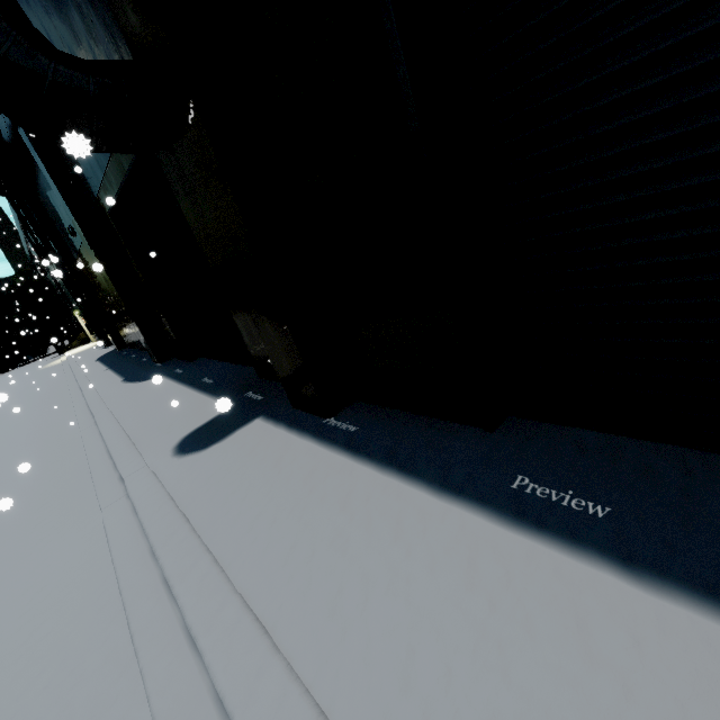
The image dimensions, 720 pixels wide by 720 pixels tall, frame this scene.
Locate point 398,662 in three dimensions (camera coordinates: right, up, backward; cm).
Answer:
(21, -165, -197)

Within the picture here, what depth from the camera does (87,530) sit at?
4703 millimetres

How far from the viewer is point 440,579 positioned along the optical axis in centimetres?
229

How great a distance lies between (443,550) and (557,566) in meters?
0.69

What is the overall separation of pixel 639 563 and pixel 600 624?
46 centimetres

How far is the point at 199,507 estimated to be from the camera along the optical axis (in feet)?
12.7

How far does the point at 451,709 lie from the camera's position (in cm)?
171

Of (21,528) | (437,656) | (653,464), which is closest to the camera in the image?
(437,656)

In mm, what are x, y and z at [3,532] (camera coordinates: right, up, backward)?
(-5366, -2603, -5426)

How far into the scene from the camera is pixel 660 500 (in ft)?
7.54

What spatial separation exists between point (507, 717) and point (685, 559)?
4.17 ft

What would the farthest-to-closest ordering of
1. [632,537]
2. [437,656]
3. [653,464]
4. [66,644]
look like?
[66,644] > [653,464] > [632,537] > [437,656]

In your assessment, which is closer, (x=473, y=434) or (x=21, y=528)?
(x=473, y=434)

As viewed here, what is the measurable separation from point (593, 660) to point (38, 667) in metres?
4.18

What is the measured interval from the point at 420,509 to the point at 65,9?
8842mm

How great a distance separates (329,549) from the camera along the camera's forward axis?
2.81 meters

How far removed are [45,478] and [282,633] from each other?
7.16m

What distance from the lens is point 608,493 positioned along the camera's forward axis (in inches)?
97.2

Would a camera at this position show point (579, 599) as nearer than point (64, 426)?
Yes

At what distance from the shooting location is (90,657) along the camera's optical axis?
2.94 metres

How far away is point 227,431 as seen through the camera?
543 cm

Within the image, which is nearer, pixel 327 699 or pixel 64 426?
pixel 327 699

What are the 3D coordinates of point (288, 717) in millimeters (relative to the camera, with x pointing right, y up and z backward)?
(-370, -1850, -1864)
